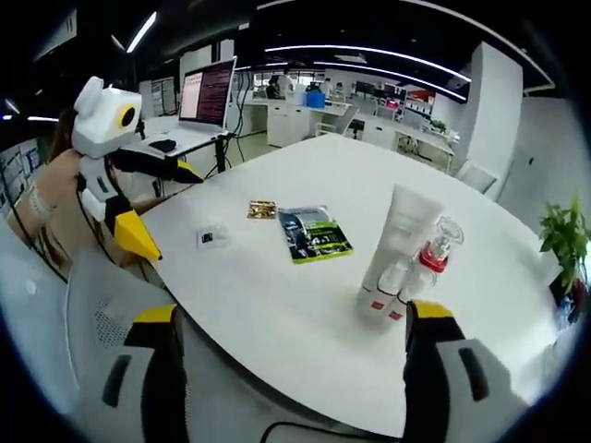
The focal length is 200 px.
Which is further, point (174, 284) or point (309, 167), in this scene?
point (309, 167)

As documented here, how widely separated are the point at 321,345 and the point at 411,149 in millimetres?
4364

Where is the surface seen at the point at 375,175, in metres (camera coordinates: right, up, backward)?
(0.299, 0.164, -0.654)

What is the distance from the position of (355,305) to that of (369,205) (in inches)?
11.78

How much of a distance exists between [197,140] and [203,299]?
43.7 centimetres

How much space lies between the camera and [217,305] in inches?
9.96

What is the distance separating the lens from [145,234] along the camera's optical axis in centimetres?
12.3

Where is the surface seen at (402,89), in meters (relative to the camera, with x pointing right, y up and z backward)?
(2.705, 3.265, -3.461)

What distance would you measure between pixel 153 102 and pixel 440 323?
5.42 meters

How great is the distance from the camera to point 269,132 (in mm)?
2950

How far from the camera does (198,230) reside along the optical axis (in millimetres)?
379

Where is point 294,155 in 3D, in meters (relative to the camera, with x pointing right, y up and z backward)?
(0.002, 0.262, -0.752)

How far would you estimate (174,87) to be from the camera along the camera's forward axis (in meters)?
3.20

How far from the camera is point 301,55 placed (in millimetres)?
4022

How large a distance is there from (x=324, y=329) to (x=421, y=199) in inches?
8.06

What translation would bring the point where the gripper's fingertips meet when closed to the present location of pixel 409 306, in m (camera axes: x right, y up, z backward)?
(0.057, 0.005, 0.036)

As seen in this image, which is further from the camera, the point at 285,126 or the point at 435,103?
the point at 435,103

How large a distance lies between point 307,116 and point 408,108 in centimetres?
325.1

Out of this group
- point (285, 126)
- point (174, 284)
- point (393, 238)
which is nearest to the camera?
point (393, 238)

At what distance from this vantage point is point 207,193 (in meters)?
0.49

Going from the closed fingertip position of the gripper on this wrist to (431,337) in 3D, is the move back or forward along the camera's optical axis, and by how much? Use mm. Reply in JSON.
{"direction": "back", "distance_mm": 73}

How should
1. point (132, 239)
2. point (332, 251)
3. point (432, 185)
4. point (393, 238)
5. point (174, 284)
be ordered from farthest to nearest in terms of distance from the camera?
1. point (432, 185)
2. point (332, 251)
3. point (174, 284)
4. point (393, 238)
5. point (132, 239)

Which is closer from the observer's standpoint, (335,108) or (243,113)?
(335,108)

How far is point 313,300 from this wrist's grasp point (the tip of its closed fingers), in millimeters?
161

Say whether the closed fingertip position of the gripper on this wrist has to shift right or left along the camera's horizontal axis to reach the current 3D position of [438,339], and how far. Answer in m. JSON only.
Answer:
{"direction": "right", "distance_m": 0.048}

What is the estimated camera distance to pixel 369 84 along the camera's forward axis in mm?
3842

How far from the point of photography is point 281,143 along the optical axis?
2.92 m
